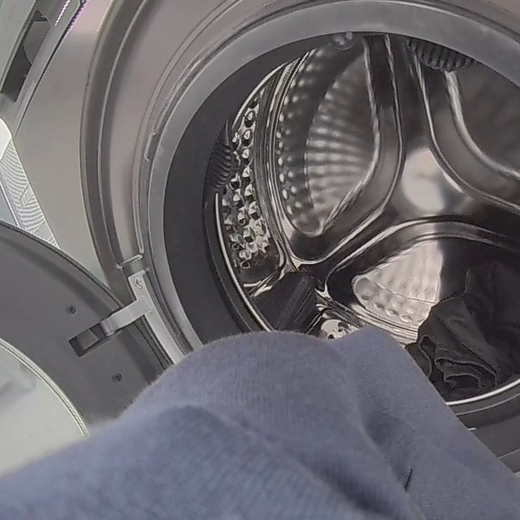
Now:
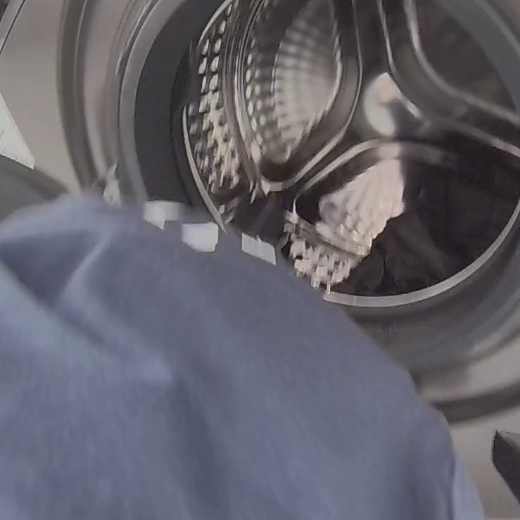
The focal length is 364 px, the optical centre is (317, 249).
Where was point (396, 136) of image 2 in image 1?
[436, 213]
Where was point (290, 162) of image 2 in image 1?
[323, 237]
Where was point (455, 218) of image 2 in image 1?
[505, 307]
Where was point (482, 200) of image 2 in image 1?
out of view
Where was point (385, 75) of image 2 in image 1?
[425, 146]
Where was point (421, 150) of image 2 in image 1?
[462, 227]
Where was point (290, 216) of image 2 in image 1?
[322, 294]
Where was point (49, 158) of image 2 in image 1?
[70, 235]
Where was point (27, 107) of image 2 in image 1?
[50, 176]
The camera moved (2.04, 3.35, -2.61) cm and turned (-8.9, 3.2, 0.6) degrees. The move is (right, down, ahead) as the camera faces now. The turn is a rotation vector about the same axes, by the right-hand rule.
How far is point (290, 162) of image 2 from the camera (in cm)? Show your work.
Same point in image 1: (323, 237)
Lens distortion: small
Corrected for the turn = (323, 237) rotated by (8.9, -3.2, -0.6) degrees = (302, 180)
Parallax in y = 180 - 162 = 18 px
Pixels from centre = 180 - 249 = -69 px
Depth = (focal length · move down - pixels from centre · move ahead) / parallax = (364 · 3.35 - (-69) · (-2.61)) / 18 = (1219.4 - 180.09) / 18 = 1039.31 / 18 = 57.7 cm
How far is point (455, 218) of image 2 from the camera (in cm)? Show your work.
Same point in image 1: (505, 307)
Lens distortion: too large to triangulate
Depth ≈ 36.7 cm
